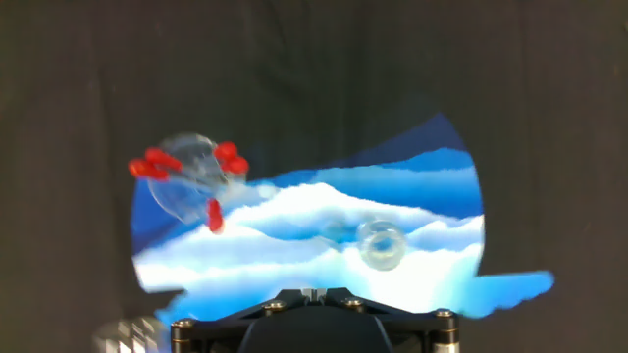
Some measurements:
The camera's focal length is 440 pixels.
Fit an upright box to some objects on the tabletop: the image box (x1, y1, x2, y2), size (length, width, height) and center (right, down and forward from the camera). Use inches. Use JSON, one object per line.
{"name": "clear plastic cup", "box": [357, 220, 407, 271], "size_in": [1.9, 1.7, 1.8], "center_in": [2.6, 2.6, 17.2]}

